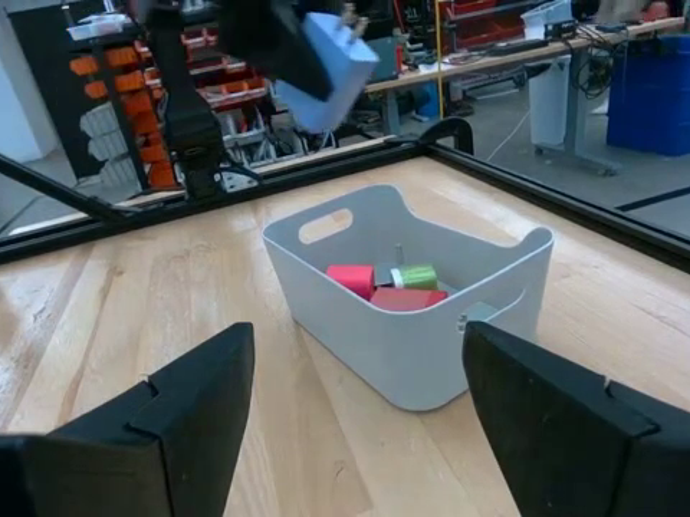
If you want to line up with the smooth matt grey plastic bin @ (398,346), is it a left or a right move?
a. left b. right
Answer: b. right
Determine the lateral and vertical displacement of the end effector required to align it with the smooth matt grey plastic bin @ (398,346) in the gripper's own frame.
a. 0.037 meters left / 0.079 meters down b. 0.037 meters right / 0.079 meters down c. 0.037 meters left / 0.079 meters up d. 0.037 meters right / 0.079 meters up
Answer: b. 0.037 meters right / 0.079 meters down
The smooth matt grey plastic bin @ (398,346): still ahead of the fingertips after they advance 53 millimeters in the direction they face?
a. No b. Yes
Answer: b. Yes
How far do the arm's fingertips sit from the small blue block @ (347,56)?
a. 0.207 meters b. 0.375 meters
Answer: a. 0.207 meters
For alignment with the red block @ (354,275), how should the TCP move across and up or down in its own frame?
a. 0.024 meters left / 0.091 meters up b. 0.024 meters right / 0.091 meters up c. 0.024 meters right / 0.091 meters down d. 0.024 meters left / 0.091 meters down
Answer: c. 0.024 meters right / 0.091 meters down
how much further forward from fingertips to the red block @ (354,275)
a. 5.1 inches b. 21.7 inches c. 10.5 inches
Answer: c. 10.5 inches
